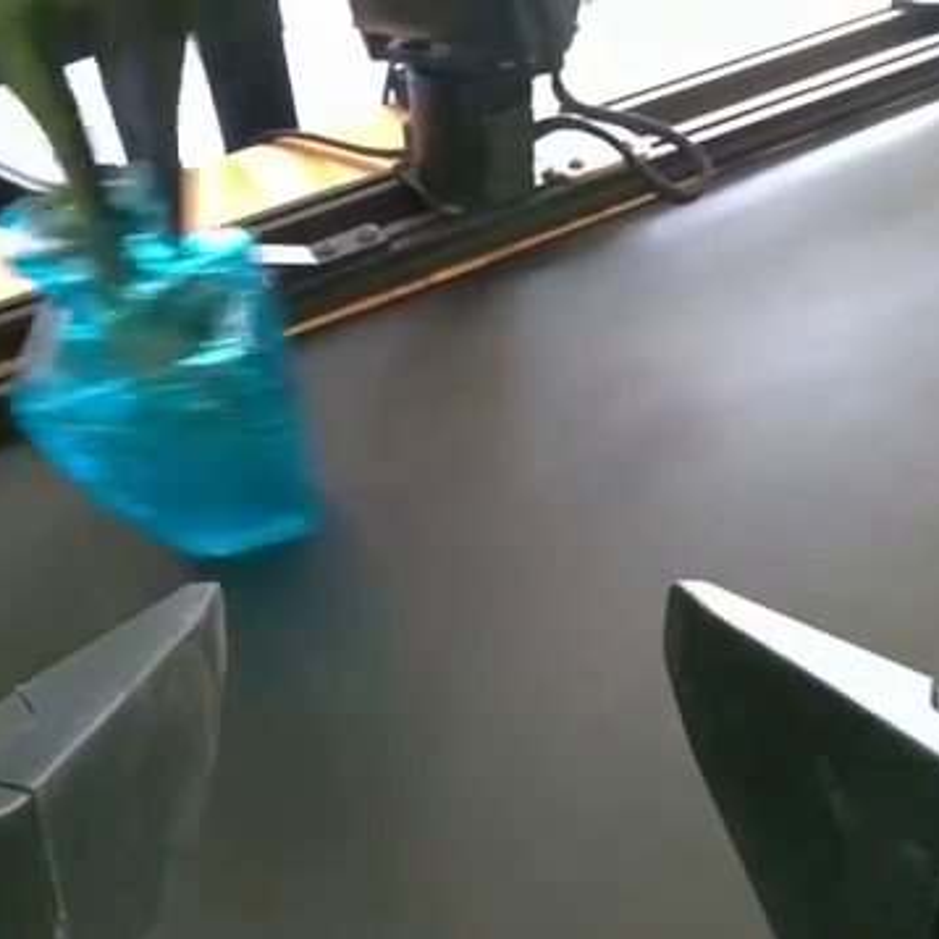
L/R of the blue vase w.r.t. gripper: left
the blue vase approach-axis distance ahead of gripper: 13.9 centimetres
